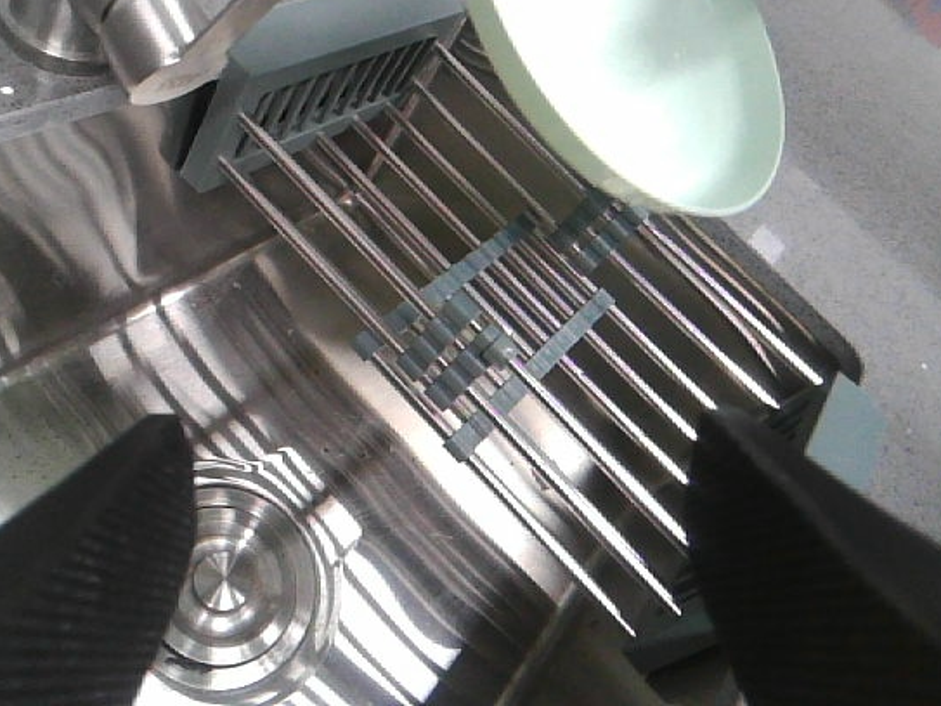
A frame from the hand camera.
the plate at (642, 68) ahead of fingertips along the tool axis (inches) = 11.1
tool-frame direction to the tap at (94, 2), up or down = up
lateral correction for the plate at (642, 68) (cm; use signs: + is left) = -9.0
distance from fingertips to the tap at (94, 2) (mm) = 272
